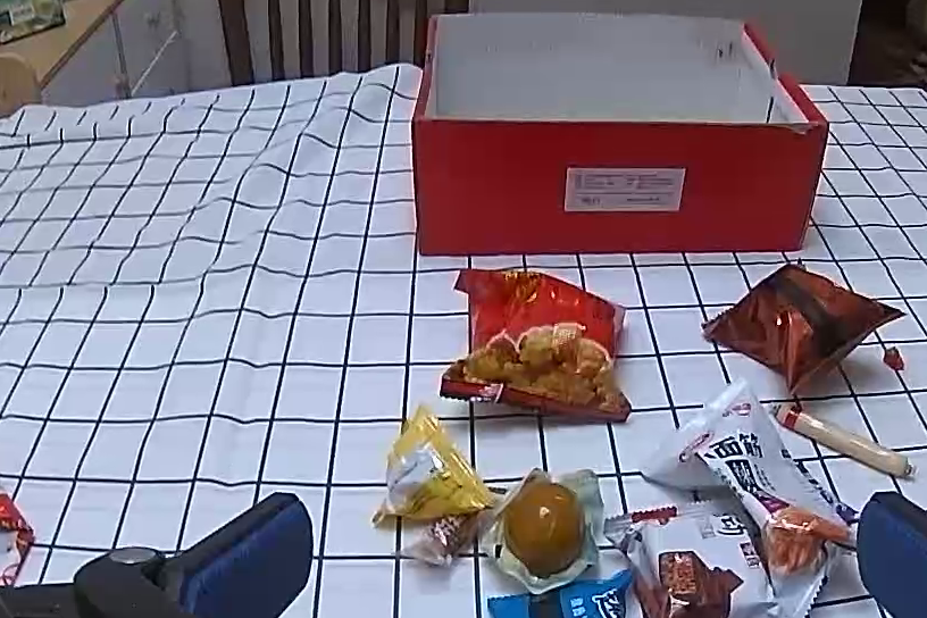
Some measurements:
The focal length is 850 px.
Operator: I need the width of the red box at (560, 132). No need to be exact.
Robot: 27 centimetres
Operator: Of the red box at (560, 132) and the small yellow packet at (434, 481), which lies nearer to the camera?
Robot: The small yellow packet
